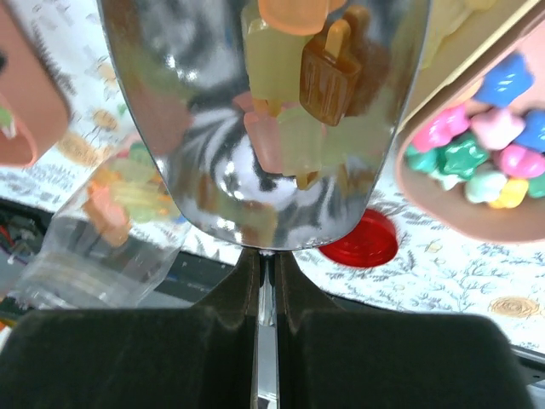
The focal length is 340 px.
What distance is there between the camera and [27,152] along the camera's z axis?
25.5cm

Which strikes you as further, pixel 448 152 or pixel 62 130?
pixel 62 130

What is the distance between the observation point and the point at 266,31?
0.067 m

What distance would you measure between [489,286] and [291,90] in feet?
0.942

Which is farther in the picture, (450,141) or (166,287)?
(166,287)

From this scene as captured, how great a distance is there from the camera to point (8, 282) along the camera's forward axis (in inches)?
24.65

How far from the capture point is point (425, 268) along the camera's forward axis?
284 mm

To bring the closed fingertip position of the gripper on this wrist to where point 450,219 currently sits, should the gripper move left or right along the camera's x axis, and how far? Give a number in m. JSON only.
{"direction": "right", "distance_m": 0.099}

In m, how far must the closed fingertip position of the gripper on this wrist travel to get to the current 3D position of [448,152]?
0.104

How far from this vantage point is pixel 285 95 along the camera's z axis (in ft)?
0.250

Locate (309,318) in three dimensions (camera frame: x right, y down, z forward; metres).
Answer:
(0.004, 0.011, 0.035)

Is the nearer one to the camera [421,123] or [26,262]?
[421,123]

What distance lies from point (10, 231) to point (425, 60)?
510 mm

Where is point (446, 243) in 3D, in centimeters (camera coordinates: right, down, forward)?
(13.3, 2.7, 25.5)

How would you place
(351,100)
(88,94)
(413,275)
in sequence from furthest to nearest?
(413,275) → (88,94) → (351,100)

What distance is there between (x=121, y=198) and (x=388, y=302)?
0.882 ft

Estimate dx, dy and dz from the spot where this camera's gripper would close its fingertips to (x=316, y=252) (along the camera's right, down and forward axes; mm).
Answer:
(41, 21, 156)

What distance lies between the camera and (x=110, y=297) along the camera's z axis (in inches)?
6.66

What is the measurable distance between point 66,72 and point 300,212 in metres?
0.218

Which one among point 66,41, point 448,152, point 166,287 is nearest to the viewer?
point 448,152

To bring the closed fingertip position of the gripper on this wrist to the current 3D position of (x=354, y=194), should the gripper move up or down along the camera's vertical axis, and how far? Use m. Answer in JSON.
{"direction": "up", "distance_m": 0.023}

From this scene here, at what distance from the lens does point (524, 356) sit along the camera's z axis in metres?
0.350

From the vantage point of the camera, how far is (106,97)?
0.233 metres

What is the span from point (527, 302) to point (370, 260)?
0.141 meters

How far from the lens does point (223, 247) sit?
33.9cm

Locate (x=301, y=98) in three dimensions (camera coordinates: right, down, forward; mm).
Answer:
(6, -25, 76)

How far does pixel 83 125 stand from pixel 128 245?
132 millimetres
